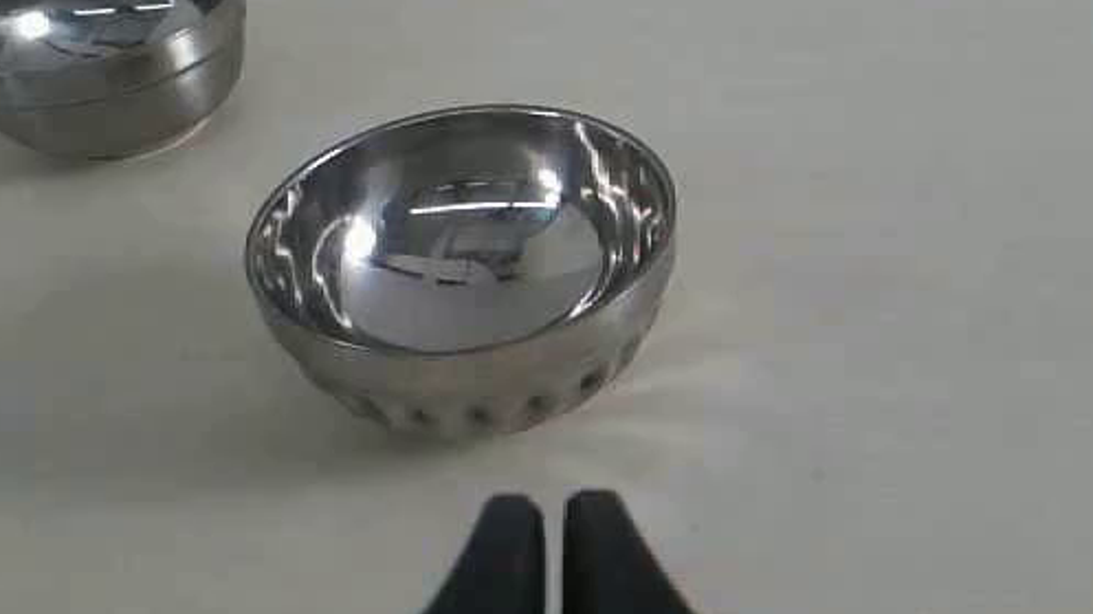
### How wide should I open the fingers to get around the ribbed steel bowl?
0.126 meters

### At what distance from the camera does the pale table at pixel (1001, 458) appear?
0.333 meters

